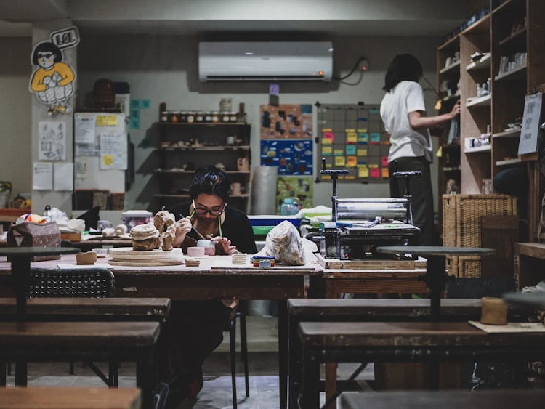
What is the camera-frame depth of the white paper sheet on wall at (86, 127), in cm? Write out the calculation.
Edge pixels: (84, 116), (84, 144)
Physical span across the view ≈ 31.5 cm
Apparent span = 144 − 116 = 28 px
Focal length ≈ 630 px
Depth = focal length × physical span / apparent span = 630 × 31.5 / 28 = 708.8 cm
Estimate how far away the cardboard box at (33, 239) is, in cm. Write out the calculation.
Edge pixels: (6, 241), (61, 241)
Physical span across the view ≈ 28.0 cm
Apparent span = 61 − 6 = 55 px
Depth = focal length × physical span / apparent span = 630 × 28.0 / 55 = 320.7 cm
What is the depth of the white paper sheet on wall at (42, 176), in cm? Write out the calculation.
Edge pixels: (42, 162), (42, 190)
Physical span across the view ≈ 33.5 cm
Apparent span = 190 − 162 = 28 px
Depth = focal length × physical span / apparent span = 630 × 33.5 / 28 = 753.8 cm
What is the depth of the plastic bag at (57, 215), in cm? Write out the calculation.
Edge pixels: (44, 209), (68, 222)
Physical span across the view ≈ 22.7 cm
Apparent span = √((68 − 44)² + (222 − 209)²) = 27 px
Depth = focal length × physical span / apparent span = 630 × 22.7 / 27 = 529.7 cm
